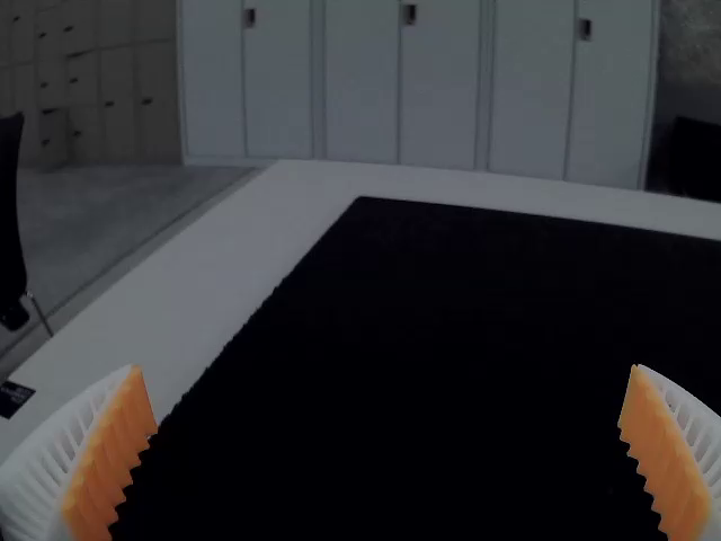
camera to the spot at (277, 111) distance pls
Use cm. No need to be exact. roughly 366 cm
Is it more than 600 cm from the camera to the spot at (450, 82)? nope
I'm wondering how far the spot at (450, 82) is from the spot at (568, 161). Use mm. roughly 816 mm
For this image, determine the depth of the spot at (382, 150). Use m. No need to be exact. roughly 3.64 m
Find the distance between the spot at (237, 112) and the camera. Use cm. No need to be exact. roughly 370 cm
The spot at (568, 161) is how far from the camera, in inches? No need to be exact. roughly 134 in
